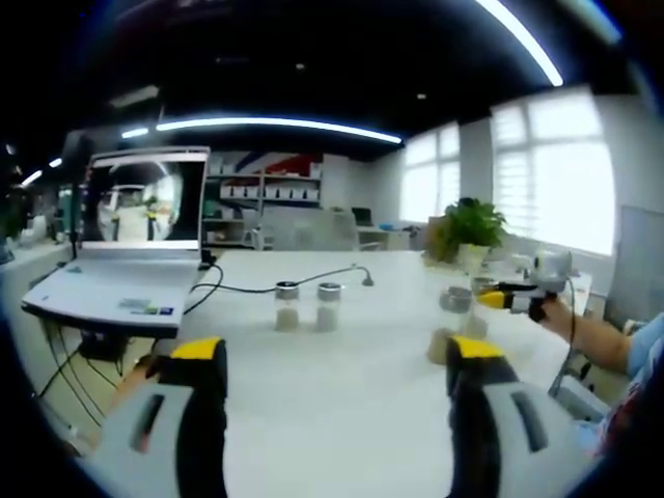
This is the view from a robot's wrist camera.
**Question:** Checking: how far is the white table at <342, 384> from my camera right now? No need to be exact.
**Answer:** I'd say 26 centimeters.

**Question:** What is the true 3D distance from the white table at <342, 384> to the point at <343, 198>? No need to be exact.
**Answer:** Close to 534 centimeters.

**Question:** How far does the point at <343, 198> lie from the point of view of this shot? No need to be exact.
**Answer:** 541 centimeters from the camera.

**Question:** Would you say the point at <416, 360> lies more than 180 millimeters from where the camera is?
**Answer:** Yes.

